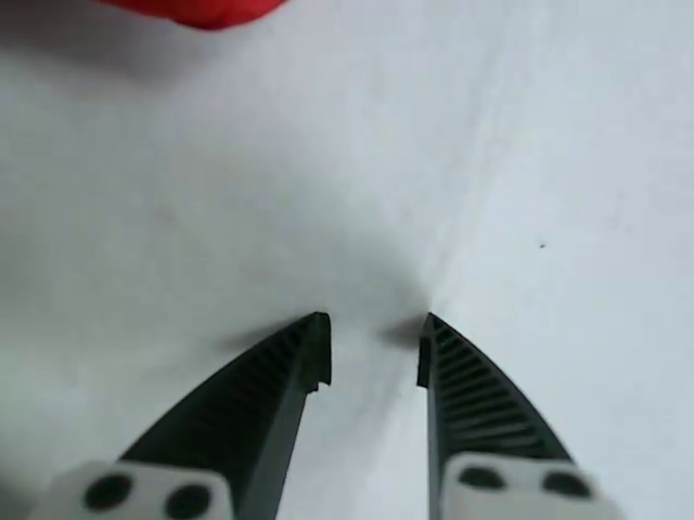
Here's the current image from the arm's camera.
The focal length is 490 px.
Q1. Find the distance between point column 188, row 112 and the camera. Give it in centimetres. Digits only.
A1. 12.0

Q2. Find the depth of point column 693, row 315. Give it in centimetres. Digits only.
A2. 15.5

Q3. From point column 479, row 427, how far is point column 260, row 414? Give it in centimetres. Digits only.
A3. 4.1

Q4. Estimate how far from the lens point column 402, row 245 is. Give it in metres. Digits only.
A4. 0.137

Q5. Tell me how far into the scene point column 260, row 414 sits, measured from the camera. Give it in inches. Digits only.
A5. 3.7

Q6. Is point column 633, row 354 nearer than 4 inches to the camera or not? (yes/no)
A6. no

